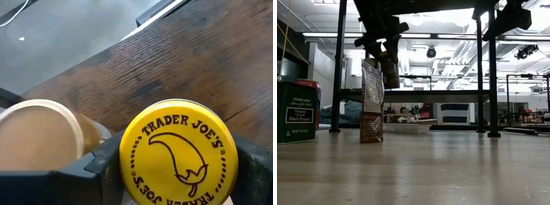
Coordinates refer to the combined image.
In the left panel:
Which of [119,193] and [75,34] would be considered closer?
[119,193]

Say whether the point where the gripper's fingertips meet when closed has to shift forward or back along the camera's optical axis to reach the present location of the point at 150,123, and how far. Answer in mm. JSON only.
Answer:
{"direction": "back", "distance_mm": 32}

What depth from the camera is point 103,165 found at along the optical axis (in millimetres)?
65

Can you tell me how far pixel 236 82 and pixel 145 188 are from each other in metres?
0.177

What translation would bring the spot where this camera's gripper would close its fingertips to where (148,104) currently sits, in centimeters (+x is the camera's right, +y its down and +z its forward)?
(-0.7, -1.8, 10.2)

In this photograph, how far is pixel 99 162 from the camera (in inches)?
2.61

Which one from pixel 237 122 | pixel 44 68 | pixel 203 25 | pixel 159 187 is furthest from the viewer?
pixel 44 68

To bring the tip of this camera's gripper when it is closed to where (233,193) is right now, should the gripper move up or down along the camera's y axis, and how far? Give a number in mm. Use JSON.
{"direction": "down", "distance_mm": 20}

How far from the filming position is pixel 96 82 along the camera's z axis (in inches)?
9.05

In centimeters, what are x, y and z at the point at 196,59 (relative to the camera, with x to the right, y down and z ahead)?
(7.3, -5.3, 21.7)

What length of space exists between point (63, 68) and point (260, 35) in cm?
132.8

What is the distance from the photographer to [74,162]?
6.8cm

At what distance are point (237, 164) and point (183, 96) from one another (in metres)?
0.139

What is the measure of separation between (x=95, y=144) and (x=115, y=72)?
0.143 meters

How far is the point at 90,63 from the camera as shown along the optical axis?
0.240 meters

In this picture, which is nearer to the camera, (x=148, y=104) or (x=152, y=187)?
(x=152, y=187)

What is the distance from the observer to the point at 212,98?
0.200m

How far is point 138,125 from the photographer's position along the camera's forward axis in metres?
0.077

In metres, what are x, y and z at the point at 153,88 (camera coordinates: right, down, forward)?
(0.021, -0.016, 0.215)

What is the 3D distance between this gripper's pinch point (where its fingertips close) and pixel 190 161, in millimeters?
36

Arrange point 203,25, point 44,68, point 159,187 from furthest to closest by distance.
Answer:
1. point 44,68
2. point 203,25
3. point 159,187

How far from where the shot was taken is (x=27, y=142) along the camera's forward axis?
0.099m

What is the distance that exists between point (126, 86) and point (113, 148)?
0.489ft

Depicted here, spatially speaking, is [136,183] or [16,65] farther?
[16,65]

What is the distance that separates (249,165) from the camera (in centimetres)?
6.5

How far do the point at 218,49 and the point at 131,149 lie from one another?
0.192m

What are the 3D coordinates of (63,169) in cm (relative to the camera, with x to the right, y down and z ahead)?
(-2.5, 2.3, 6.5)
